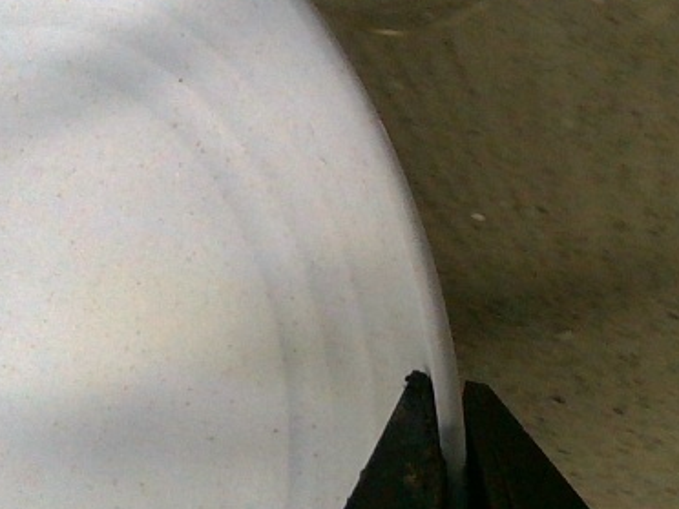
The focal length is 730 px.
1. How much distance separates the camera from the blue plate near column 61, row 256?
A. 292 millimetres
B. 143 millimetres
B.
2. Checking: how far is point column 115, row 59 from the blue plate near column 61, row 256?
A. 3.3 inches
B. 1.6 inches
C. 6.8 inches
B.
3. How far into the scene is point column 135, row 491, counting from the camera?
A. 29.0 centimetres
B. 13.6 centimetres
B.
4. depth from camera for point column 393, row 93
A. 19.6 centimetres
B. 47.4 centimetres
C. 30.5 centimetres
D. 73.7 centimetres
C.
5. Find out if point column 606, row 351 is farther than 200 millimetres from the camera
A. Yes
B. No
A.
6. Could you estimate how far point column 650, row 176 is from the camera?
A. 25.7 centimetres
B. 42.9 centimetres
A.
